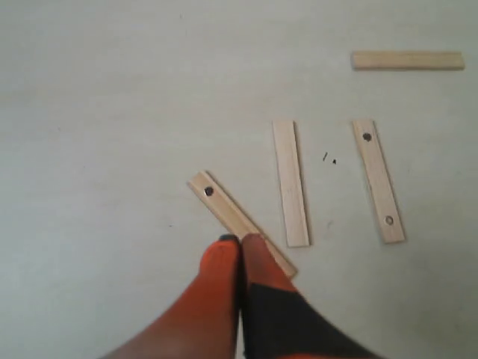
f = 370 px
Query: Work out how far left or right the plain stick at column 290, row 183 is from the claw. Report lengths in inches. Reply in plain English.
Result: The lateral shift required before the jaws line up with the plain stick at column 290, row 183 is 1.7 in to the right.
Query: The dotted stick at column 379, row 180 sits on which side of the fingers, left or right? Reply in plain English.
Result: With the gripper as reference, the dotted stick at column 379, row 180 sits to the right.
Query: What advance is still needed to bring the fingertips level with the plain stick at column 290, row 183 in inches? Reply in plain English.
Result: Along the gripper's pointing direction, the plain stick at column 290, row 183 lies ahead of the fingertips by 7.2 in.
Query: How far away along the pointing direction is the dotted stick at column 379, row 180 from the gripper fingertips in inches? Reply in plain English.
Result: The remaining forward travel before the fingers are even with the dotted stick at column 379, row 180 is 7.6 in.
